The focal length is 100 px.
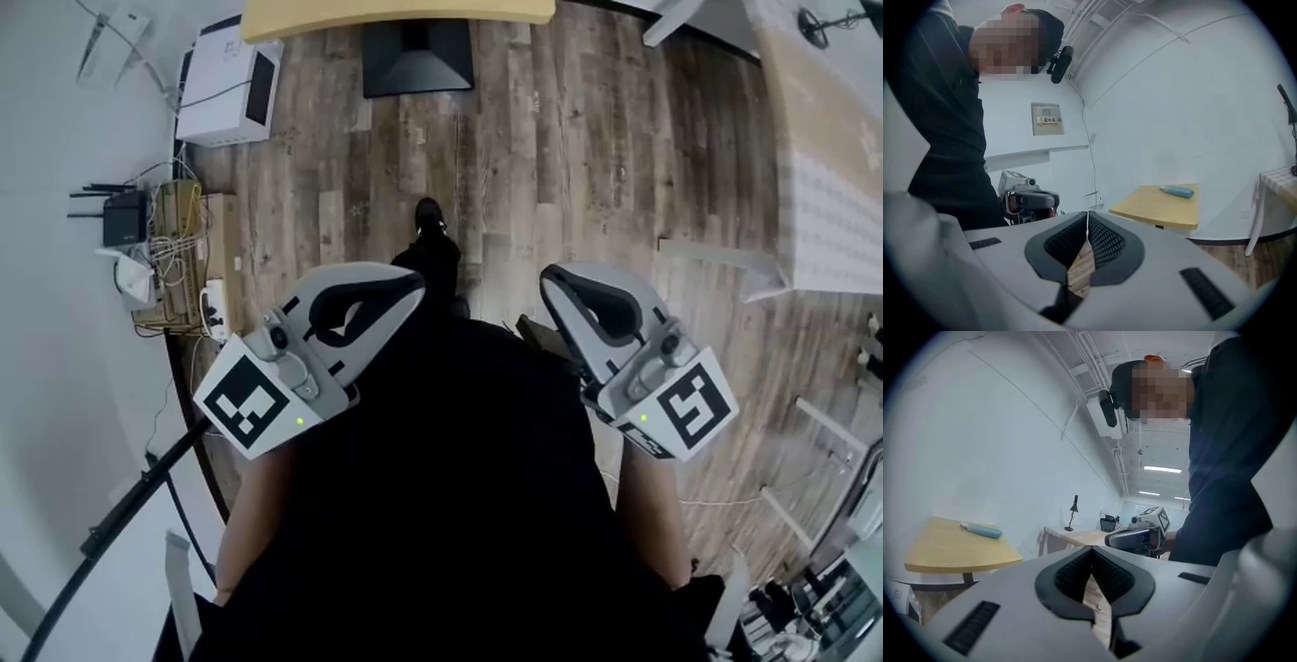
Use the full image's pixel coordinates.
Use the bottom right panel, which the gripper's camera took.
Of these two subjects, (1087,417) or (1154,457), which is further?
(1154,457)

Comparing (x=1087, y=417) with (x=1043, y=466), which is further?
(x=1087, y=417)

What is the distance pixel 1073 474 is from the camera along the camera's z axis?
1677 mm

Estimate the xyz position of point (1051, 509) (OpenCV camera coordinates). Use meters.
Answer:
(-0.587, 0.190, 1.359)

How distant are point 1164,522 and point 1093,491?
222.5cm

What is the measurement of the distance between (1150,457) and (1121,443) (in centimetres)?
126.6

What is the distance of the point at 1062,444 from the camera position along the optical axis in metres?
1.342

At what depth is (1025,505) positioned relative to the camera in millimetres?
1007

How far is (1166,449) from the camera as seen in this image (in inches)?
86.62

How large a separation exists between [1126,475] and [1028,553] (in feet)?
12.260

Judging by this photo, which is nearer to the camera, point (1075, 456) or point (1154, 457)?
point (1075, 456)

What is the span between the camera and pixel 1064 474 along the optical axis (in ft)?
4.848

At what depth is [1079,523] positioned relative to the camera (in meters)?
2.097

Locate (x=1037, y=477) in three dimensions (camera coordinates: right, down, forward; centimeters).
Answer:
(-66.2, -23.8, 110.1)

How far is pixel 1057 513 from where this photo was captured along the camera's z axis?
1480 millimetres

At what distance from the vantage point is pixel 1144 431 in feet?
6.481

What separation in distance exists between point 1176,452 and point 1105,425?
222.0cm
